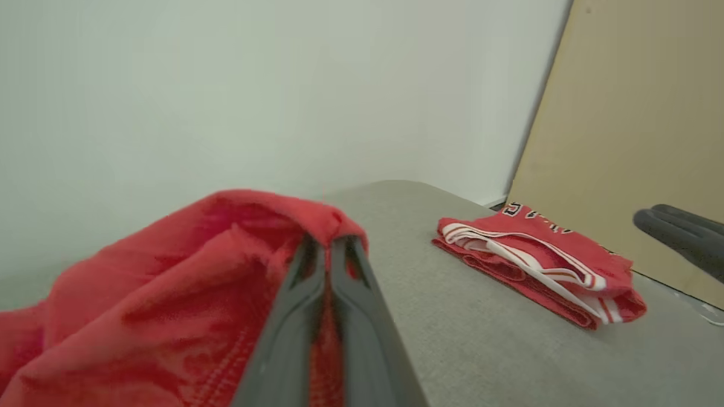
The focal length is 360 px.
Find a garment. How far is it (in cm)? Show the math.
Position in the image: (535, 255)
Opposite edges: (472, 221), (642, 314)
Size in the image = √((642 - 472)² + (314 - 221)²) = 194 px
Actual size ≈ 18.3 cm
Depth = focal length · actual size / size in the image = 360 · 18.3 / 194 = 34.0 cm
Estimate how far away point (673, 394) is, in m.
0.257
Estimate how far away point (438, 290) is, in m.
0.328
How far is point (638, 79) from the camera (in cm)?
80.0
